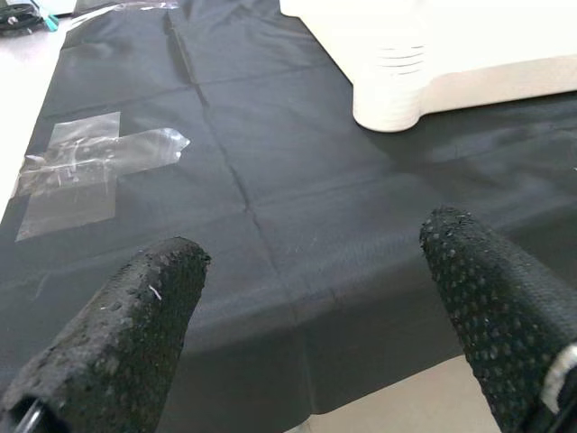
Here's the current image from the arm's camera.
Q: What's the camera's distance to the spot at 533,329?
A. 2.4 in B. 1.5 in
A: A.
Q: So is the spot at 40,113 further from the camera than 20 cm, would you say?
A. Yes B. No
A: A.
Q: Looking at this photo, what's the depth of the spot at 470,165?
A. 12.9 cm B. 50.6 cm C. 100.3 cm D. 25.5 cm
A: D.
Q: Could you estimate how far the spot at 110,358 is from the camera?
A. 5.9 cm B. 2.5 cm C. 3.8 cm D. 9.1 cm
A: A.
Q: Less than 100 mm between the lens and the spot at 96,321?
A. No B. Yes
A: B.
